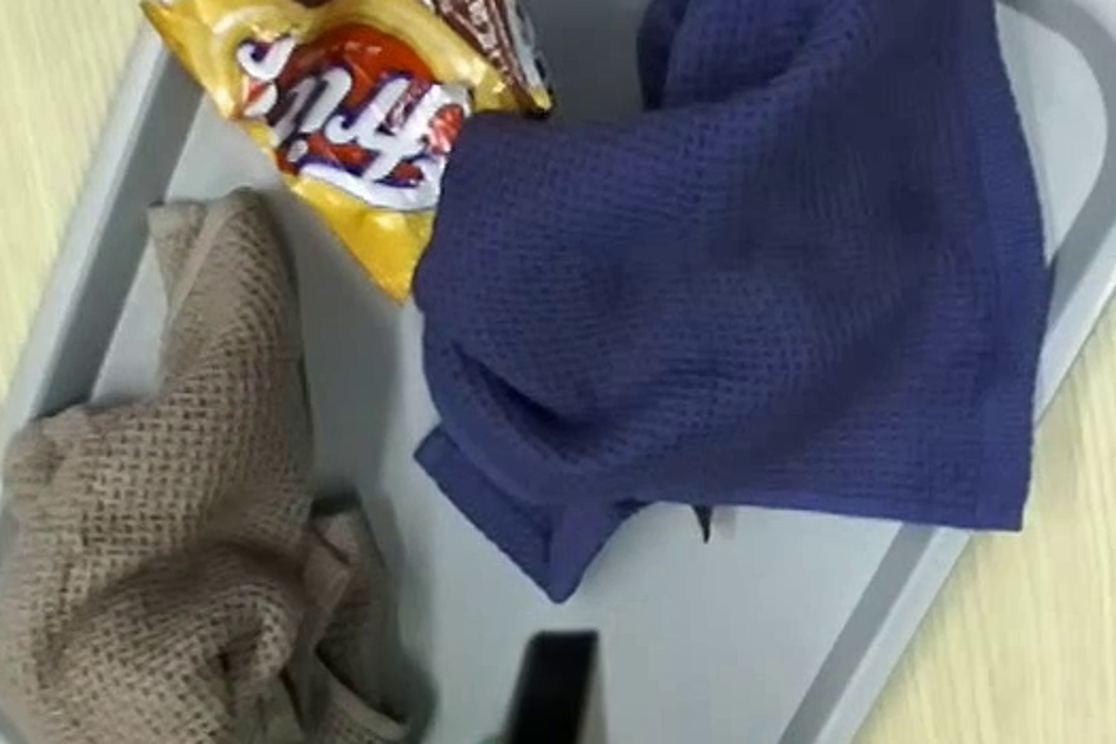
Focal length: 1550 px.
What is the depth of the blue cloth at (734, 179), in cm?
46.3
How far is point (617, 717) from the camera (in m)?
0.54
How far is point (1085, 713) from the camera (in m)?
0.53
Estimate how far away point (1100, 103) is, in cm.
47.0
